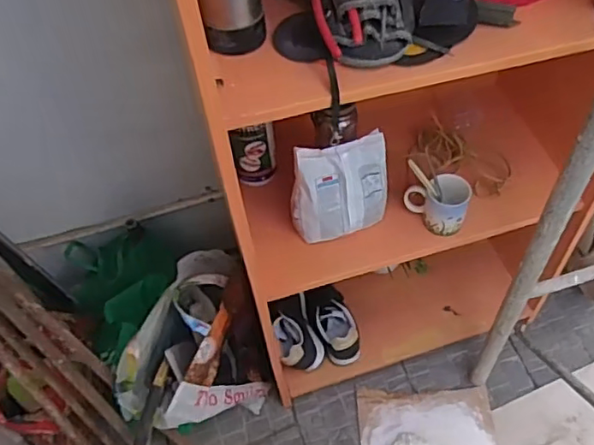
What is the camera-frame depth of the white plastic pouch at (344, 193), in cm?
103.8
